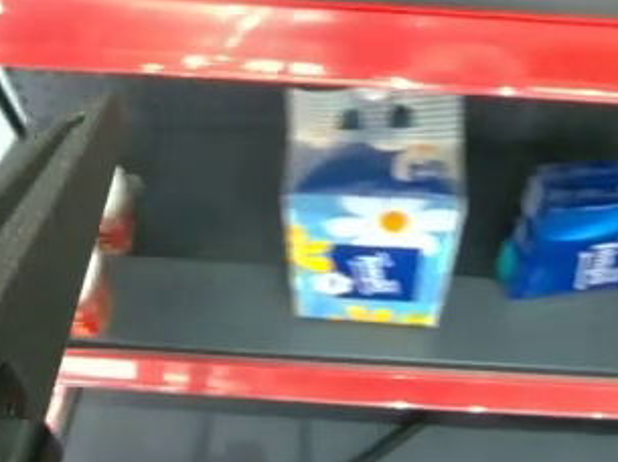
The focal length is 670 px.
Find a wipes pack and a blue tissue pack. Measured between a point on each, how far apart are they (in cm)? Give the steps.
Wipes pack: at (373, 197), depth ≈ 50.5 cm
Blue tissue pack: at (590, 238), depth ≈ 59.7 cm
Difference across the image ≈ 20.7 cm
Depth difference = 59.7 - 50.5 = 9.2 cm
Straight-line distance = √(difference across the image² + depth difference²) = √(20.7² + 9.2²) = 22.7 cm
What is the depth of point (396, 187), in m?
0.510
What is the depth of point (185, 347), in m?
0.639
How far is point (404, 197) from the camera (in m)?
0.506
